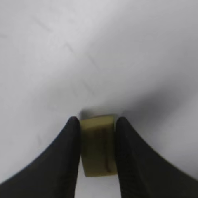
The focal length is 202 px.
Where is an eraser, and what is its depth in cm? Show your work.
Position in the image: (98, 144)
Opposite edges: (98, 116), (100, 176)
Size in pixels = √((100 − 98)² + (176 − 116)²) = 60 px
Real size ≈ 3.6 cm
Distance = focal length × real size / size in pixels = 202 × 3.6 / 60 = 12.1 cm
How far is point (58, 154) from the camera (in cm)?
8.0
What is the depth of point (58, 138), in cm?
9.2
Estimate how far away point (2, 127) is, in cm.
13.3
